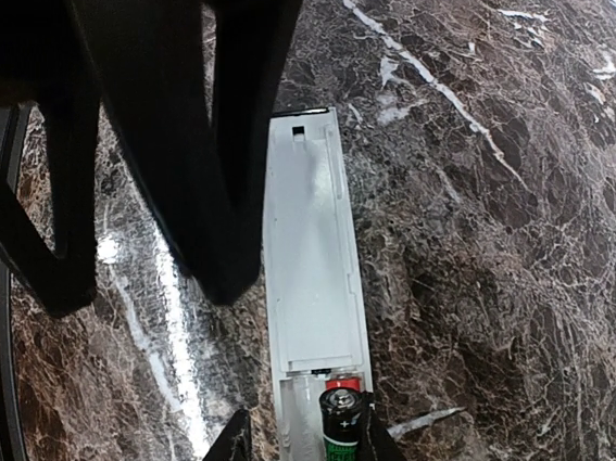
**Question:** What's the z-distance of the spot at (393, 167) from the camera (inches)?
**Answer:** The depth is 5.9 in.

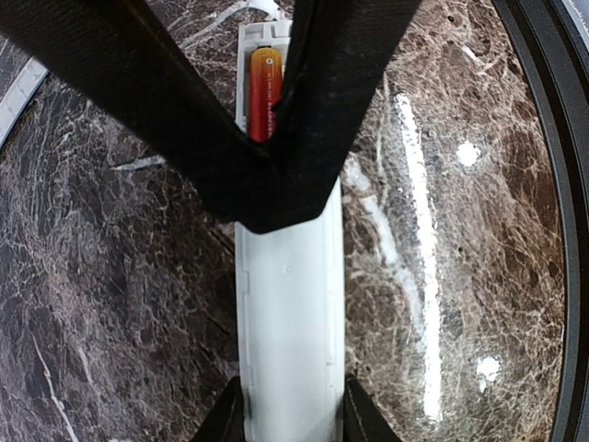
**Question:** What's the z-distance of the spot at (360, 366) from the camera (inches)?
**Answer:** The depth is 3.9 in.

